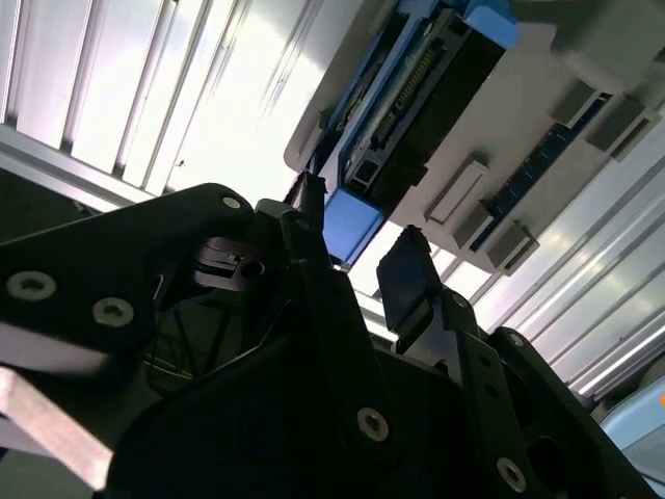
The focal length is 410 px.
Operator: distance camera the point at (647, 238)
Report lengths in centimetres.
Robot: 34.4cm
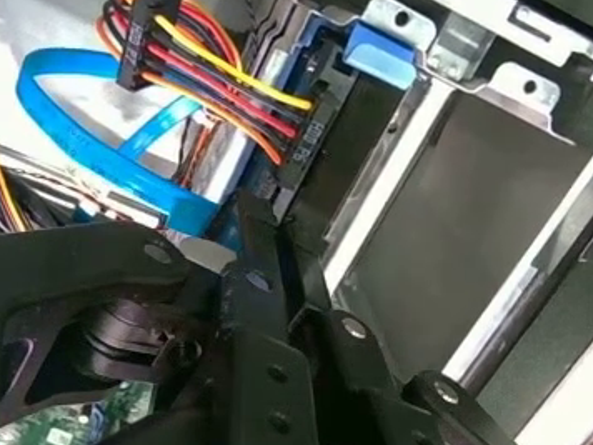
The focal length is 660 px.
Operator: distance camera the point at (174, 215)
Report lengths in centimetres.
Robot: 15.2cm
